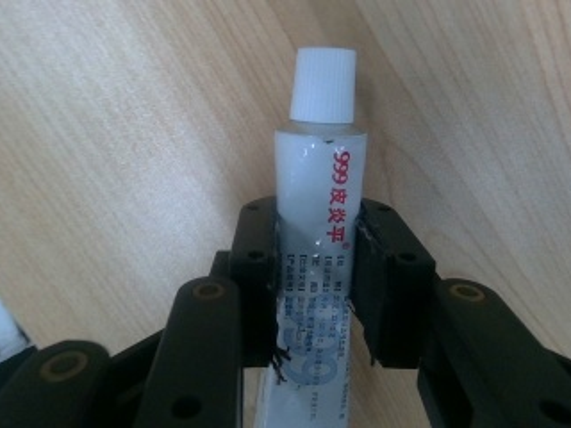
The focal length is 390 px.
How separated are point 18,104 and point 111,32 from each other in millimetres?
33

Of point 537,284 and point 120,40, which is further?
point 537,284

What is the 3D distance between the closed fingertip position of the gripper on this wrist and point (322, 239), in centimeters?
2.6

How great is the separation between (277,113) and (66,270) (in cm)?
8.0

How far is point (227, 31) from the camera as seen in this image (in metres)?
0.104

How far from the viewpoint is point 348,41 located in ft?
0.348

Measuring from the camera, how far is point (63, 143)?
0.108 meters

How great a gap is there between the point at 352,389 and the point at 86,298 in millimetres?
92

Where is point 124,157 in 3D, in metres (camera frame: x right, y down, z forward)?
(-0.046, -0.016, 0.110)

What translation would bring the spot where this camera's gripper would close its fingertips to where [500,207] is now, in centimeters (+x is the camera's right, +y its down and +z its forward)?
(5.9, -0.8, 0.6)

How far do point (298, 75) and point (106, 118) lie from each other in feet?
0.193

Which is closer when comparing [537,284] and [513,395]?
[513,395]

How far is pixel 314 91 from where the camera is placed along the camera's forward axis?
0.266 feet

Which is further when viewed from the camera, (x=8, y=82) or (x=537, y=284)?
(x=537, y=284)

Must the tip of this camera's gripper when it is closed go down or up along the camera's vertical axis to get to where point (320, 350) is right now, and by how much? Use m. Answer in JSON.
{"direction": "down", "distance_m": 0.025}

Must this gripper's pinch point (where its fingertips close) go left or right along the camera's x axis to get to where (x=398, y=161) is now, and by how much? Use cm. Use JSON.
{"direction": "right", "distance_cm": 2.7}

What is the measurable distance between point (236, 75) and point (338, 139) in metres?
0.043

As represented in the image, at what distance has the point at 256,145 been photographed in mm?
111

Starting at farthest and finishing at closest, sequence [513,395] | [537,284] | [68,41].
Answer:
[537,284], [68,41], [513,395]

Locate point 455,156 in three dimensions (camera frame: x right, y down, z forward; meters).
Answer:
(0.050, -0.017, 0.115)

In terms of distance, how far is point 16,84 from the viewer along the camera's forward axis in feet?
0.342

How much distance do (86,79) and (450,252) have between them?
118 millimetres

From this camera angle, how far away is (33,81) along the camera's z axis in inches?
4.10

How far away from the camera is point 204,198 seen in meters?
0.114

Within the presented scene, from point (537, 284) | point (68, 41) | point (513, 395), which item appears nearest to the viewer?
point (513, 395)

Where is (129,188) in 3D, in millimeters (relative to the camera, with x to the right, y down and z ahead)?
(-46, -8, 112)

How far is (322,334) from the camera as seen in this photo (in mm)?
90
